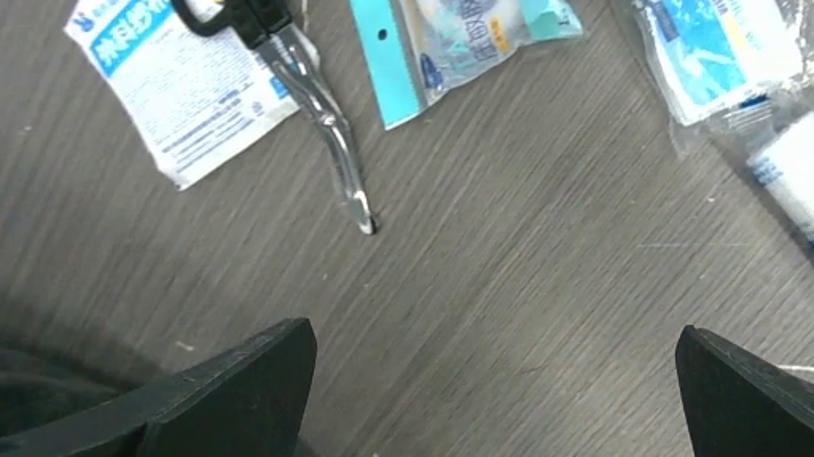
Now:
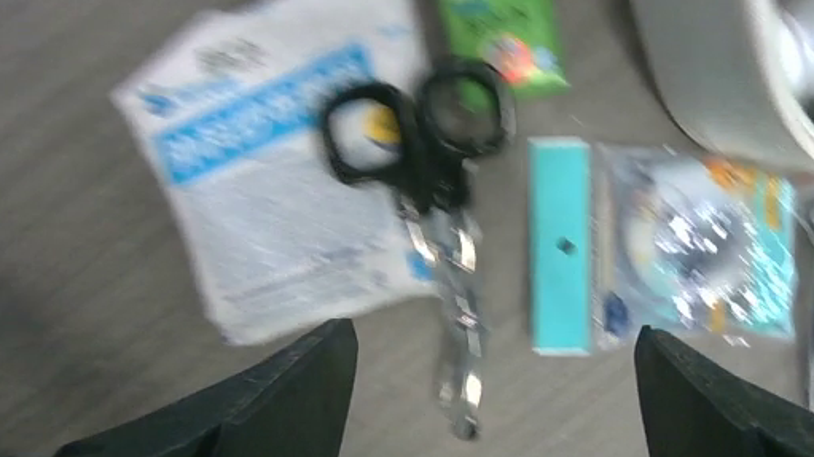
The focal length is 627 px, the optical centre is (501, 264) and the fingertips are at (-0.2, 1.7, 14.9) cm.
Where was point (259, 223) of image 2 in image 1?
[167, 88]
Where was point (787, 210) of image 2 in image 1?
out of view
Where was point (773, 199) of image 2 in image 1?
out of view
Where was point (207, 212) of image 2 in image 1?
[132, 89]
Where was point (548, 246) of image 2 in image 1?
[372, 40]
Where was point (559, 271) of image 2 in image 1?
[385, 56]
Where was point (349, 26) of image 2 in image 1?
out of view
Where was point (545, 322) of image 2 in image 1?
[386, 102]
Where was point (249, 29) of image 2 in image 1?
out of view
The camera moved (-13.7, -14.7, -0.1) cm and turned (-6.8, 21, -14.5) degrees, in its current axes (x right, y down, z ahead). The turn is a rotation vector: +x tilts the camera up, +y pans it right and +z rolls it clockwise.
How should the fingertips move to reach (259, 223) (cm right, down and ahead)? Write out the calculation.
Same point in image 1: (167, 88)
Lens distortion: small
Without the rotation = (167, 88) rotated by (6.8, -21, 14.5) degrees = (-156, -220)
Parallax in y = -220 - 223 = -443 px
Pixels from centre = -220 - 264 = -484 px
Depth = (focal length · move down - pixels from centre · move ahead) / parallax = (627 · (-14.7) - (-484) · (-0.1)) / (-443) = (-9216.9 - 48.4) / (-443) = -9265.3 / (-443) = 20.9 cm
Right of the camera = (x - centre x) · depth / focal length = (259 - 501) · 20.9 / 627 = -8.1 cm
Down from the camera = (y - centre y) · depth / focal length = (223 - 264) · 20.9 / 627 = -1.4 cm
From the fingertips = (right, down, depth) - fingertips = (-8.1, -1.4, 20.9) - (-0.2, 1.7, 14.9) = (-7.9, -3.1, 6.0) cm
If I closed now, would that point be between the fingertips? no
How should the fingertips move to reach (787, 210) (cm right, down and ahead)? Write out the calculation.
Same point in image 1: out of view, so can't triangulate
Depth by eye ≈ 21.8 cm
Right of the camera = (x - centre x) · depth / focal length = (787 - 501) · 21.8 / 627 = 9.9 cm
Down from the camera = (y - centre y) · depth / focal length = (210 - 264) · 21.8 / 627 = -1.9 cm
From the fingertips = (right, down, depth) - fingertips = (9.9, -1.9, 21.8) - (-0.2, 1.7, 14.9) = (10.1, -3.6, 6.9) cm
If I closed now, would that point be between the fingertips? no
